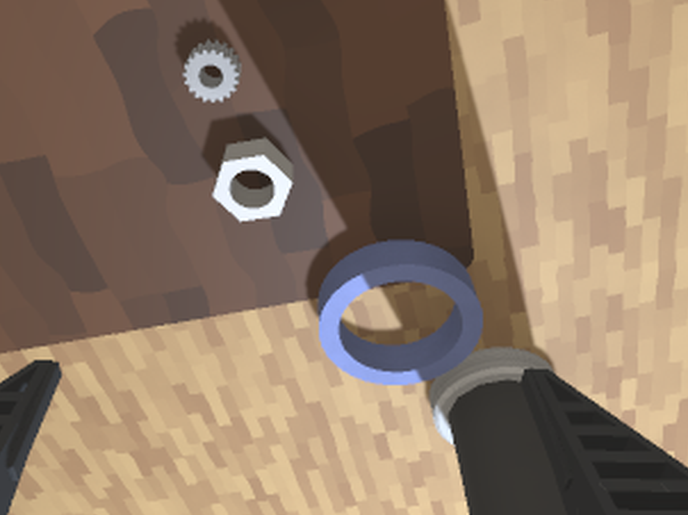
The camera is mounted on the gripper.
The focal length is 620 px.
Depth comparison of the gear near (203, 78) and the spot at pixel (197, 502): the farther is the spot at pixel (197, 502).
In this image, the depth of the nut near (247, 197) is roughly 34.6 cm.
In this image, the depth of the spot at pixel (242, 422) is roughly 47.8 cm.
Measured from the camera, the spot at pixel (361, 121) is 33.2 cm away.
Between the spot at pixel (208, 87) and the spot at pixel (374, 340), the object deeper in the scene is the spot at pixel (374, 340).
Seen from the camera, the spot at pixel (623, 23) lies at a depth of 30.8 cm.
